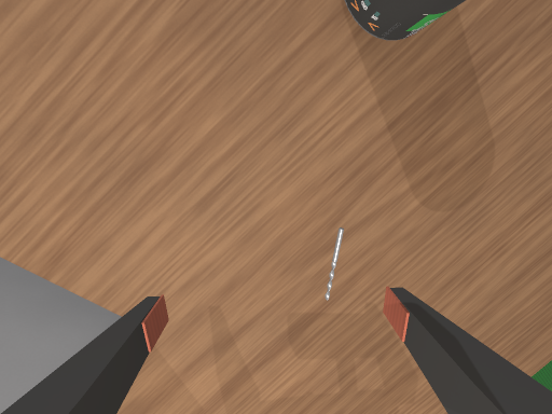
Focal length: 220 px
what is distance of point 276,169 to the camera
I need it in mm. Depth: 143 millimeters.
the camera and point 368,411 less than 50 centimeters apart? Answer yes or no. yes
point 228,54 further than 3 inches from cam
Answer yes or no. yes
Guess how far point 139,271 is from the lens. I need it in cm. It's 14.5 centimeters away.
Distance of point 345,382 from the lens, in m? It's roughly 0.199 meters from the lens.
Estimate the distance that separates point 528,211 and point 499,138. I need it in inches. They're about 2.9 inches apart.
